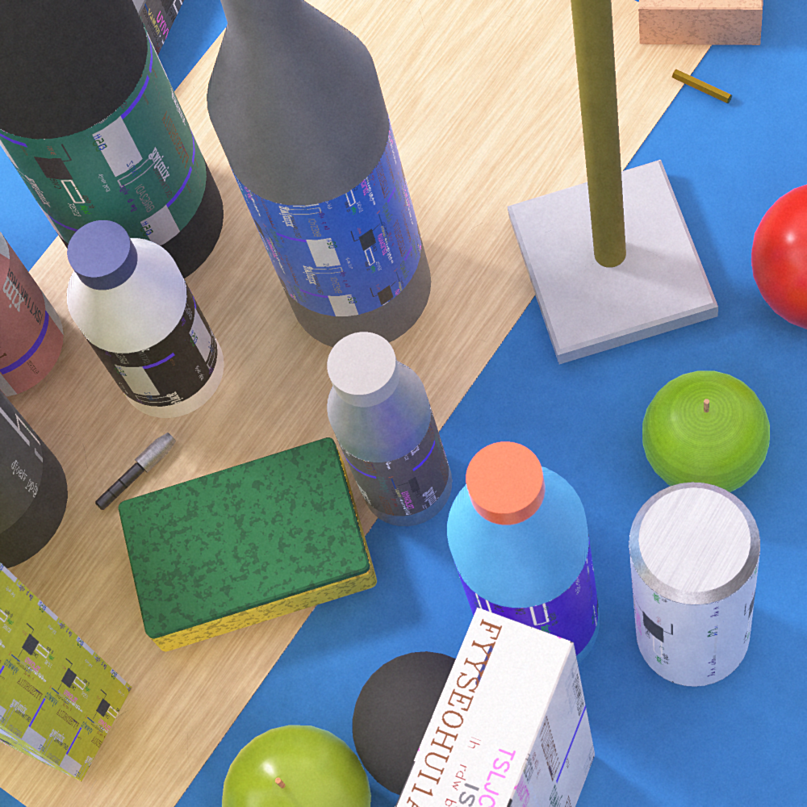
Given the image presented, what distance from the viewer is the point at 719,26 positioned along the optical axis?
966mm

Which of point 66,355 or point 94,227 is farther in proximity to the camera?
point 66,355

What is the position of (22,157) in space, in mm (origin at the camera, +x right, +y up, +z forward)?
(-181, 117, 854)

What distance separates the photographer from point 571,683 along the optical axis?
69.6 cm

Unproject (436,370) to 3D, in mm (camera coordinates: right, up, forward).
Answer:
(17, 17, 926)

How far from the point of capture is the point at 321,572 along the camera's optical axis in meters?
0.858

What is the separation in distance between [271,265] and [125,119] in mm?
150

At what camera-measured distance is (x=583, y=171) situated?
962 mm

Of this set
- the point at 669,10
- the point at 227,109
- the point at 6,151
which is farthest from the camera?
the point at 669,10

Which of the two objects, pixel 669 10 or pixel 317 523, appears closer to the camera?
pixel 317 523

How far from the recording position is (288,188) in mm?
789

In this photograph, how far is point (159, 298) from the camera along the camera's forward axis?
2.791 ft

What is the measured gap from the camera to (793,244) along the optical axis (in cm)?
85.6

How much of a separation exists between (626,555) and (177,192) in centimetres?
29.1

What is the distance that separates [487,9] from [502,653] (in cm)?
46.7

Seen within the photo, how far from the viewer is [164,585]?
0.867 meters

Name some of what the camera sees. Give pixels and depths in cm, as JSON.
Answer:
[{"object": "sponge", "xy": [245, 545], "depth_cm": 87.0}]

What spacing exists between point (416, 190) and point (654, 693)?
30.4 cm
